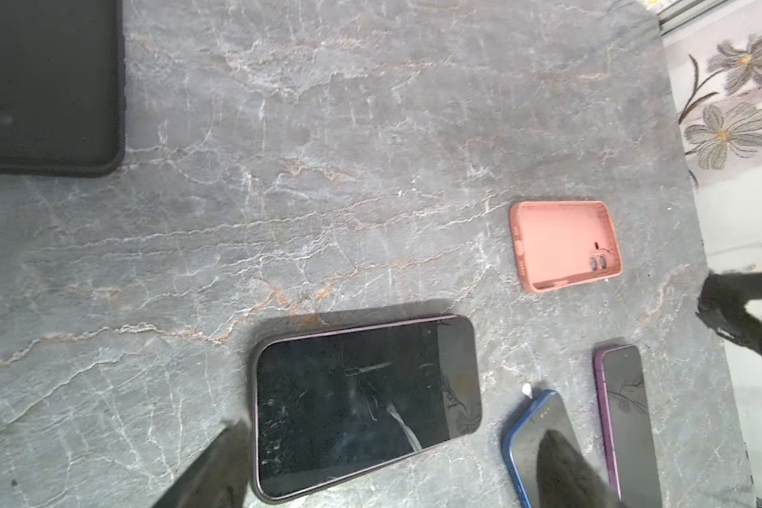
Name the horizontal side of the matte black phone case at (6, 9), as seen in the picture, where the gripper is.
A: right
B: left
A
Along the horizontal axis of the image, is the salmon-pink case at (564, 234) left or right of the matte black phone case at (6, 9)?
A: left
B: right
B
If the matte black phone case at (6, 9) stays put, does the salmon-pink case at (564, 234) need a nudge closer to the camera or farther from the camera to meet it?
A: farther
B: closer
B
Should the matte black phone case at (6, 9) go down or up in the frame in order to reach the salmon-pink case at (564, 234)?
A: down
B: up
A
